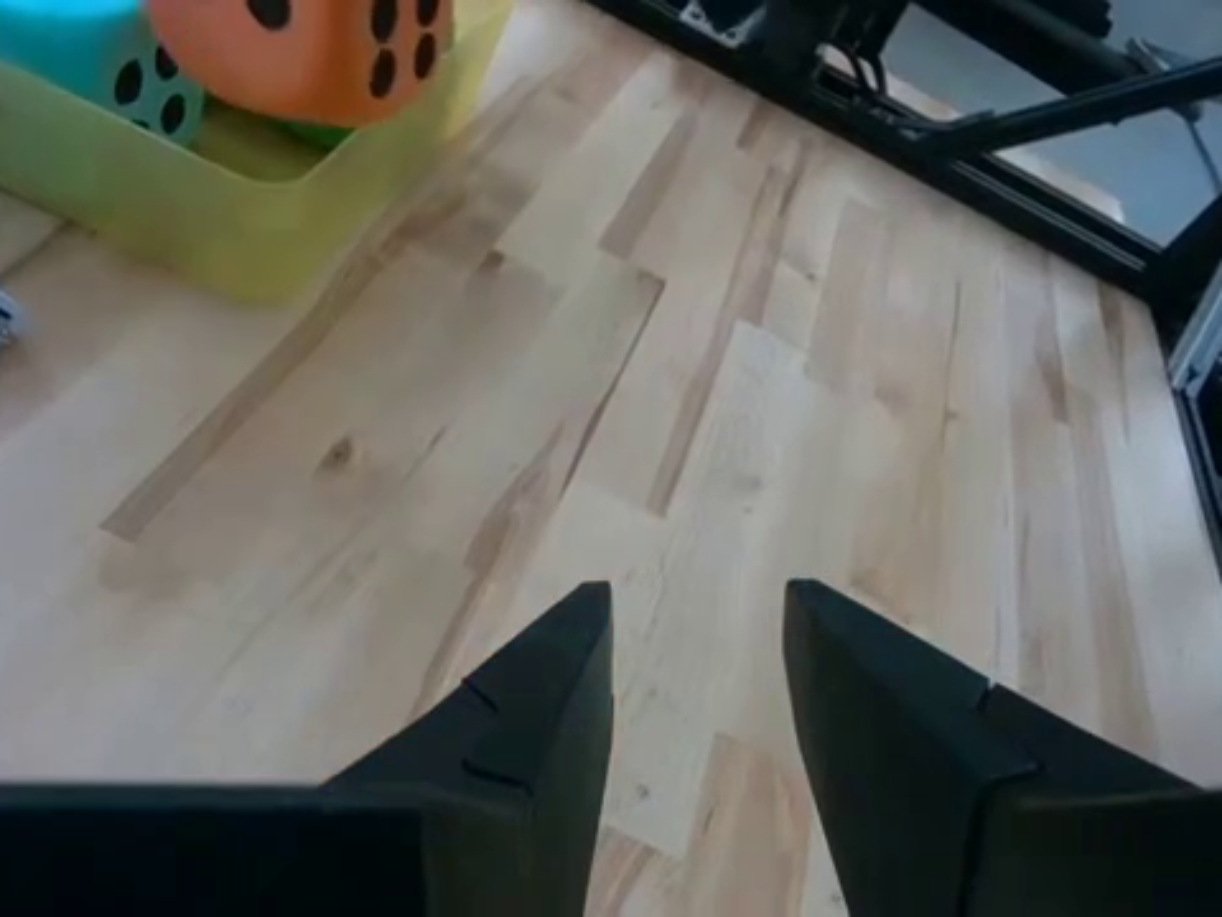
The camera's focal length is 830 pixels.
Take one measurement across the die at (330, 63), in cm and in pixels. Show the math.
Real size ≈ 10.5 cm
Edges: (182, 63), (439, 63)
Apparent size = 439 − 182 = 257 px
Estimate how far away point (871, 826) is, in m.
0.079
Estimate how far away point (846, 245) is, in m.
0.542
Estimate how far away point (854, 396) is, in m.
0.447
